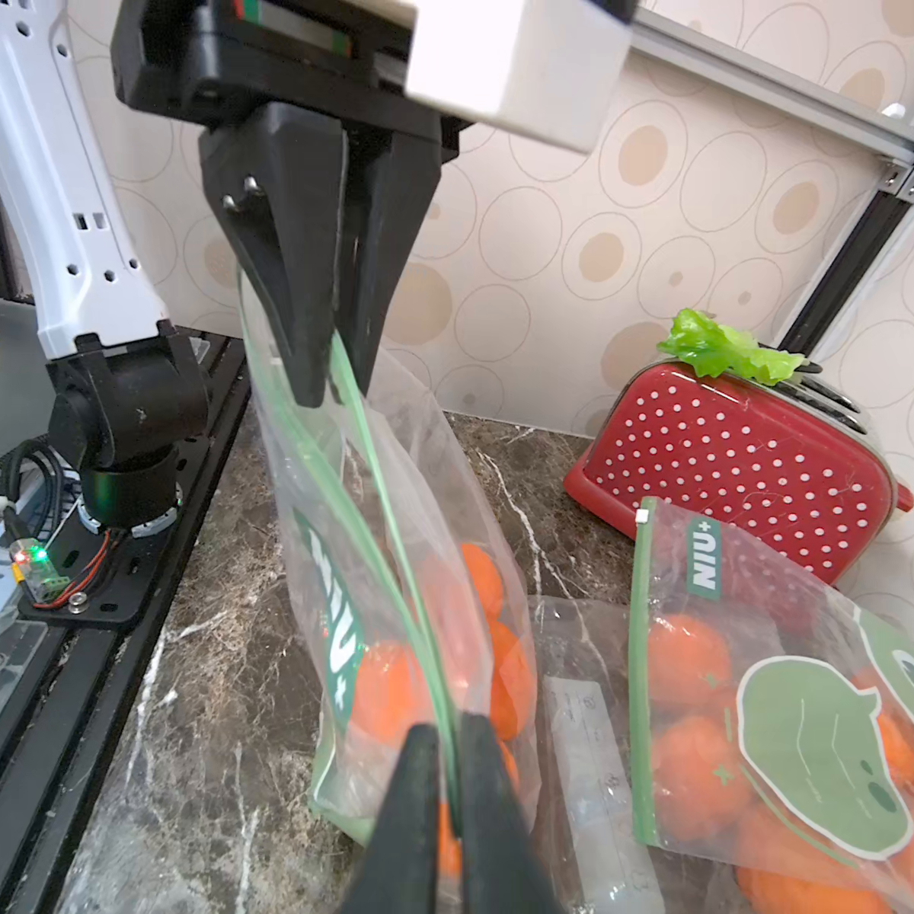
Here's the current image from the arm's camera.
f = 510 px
If you cropped rows off the top of the photo one at a time, which of the green zip strip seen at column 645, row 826 or the orange seen at column 686, row 645 would disappear first?
the orange

Hooking the green zip strip and towing it rightward across the picture would take it which way, away from the centre or toward the centre?
away from the centre

